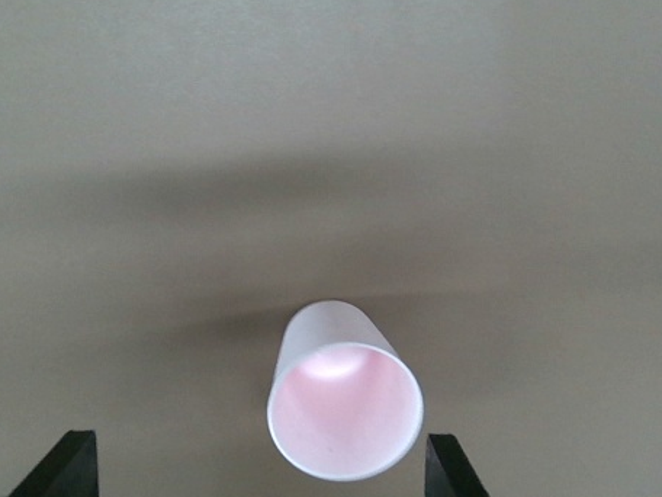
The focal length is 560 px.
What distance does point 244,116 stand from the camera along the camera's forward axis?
30.6 cm

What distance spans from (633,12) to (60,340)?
37.9 cm

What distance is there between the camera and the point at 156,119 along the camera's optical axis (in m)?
0.30

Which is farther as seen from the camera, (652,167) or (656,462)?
(656,462)

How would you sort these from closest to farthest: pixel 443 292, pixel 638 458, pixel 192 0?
pixel 192 0 < pixel 443 292 < pixel 638 458

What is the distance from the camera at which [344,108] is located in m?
0.31

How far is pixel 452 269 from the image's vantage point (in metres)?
0.35

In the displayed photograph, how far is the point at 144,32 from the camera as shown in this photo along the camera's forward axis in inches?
11.34

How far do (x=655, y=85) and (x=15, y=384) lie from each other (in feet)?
1.37

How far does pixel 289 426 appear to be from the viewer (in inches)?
11.55

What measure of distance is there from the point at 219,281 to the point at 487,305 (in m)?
0.17

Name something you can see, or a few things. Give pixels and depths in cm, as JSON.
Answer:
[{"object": "brown worktop", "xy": [266, 54], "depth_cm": 29.9}, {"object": "pink cup", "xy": [344, 393], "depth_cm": 33.9}]

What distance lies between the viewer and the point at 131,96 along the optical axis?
296 millimetres

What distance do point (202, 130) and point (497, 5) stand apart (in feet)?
0.57

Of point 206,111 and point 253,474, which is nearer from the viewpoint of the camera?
point 206,111

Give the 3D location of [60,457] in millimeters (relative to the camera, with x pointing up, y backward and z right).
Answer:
(-50, -131, -65)

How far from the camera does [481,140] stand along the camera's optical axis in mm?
326

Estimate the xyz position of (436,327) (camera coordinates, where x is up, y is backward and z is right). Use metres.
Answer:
(-0.049, -0.356, 0.065)
